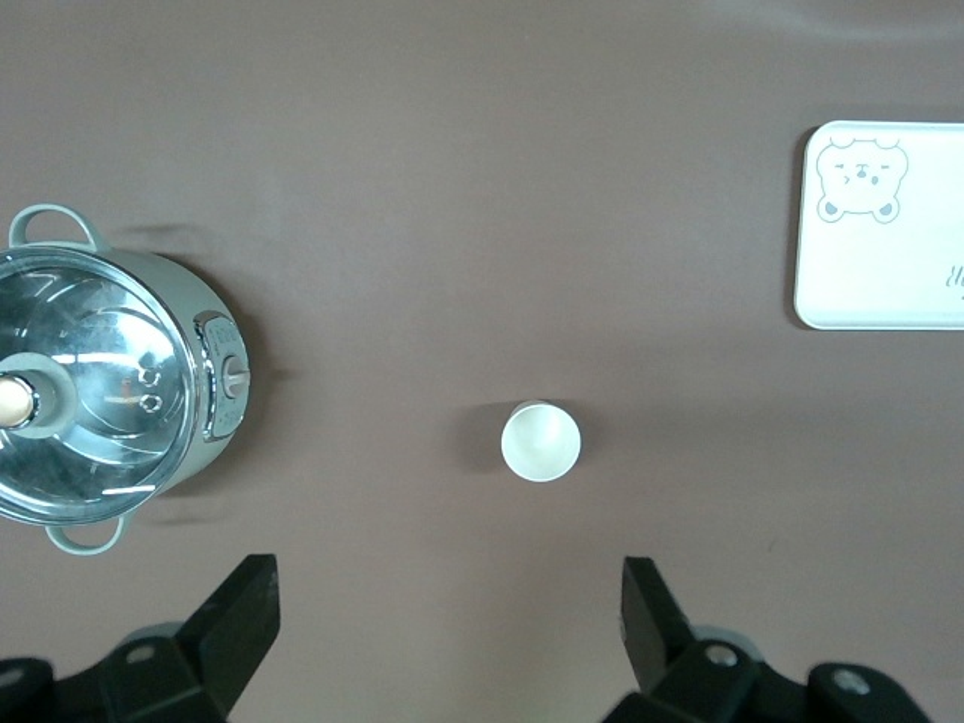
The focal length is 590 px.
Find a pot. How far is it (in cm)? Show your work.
Location: (125, 375)
Endpoints: (125, 252), (125, 532)
Apparent span = 532 - 252 = 280 px
Physical span ~ 25.5 cm
Distance = focal length * physical span / apparent span = 590 * 25.5 / 280 = 53.7 cm
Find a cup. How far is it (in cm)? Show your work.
Location: (539, 436)
Endpoints: (505, 425), (575, 460)
Apparent span = sqrt((575 - 505)**2 + (460 - 425)**2) = 78 px
Physical span ~ 7.7 cm
Distance = focal length * physical span / apparent span = 590 * 7.7 / 78 = 58.2 cm
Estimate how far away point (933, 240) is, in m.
0.64
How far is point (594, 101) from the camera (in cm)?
61.2
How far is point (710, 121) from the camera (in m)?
0.62
